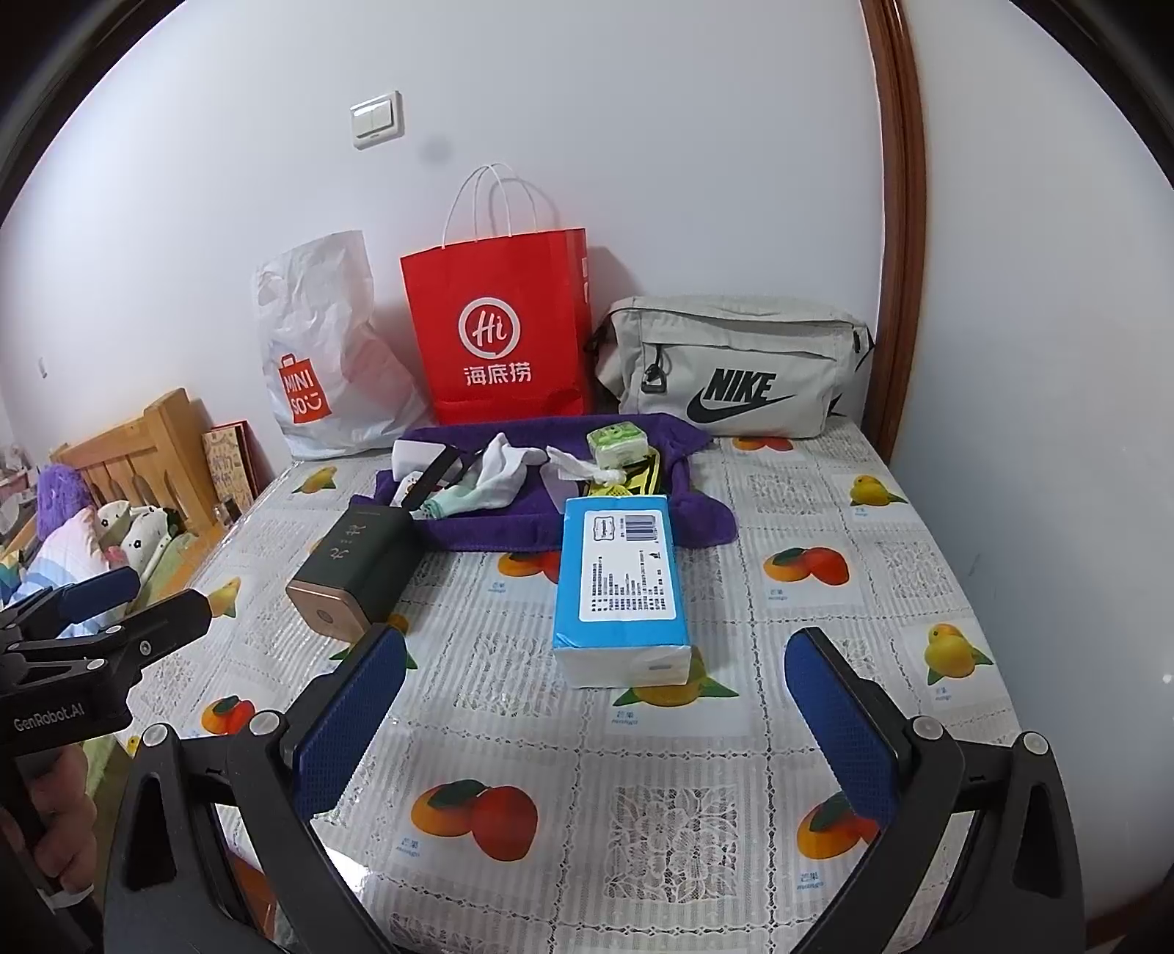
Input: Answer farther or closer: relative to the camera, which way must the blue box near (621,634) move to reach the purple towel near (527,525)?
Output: farther
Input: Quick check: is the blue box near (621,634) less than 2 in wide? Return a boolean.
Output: False
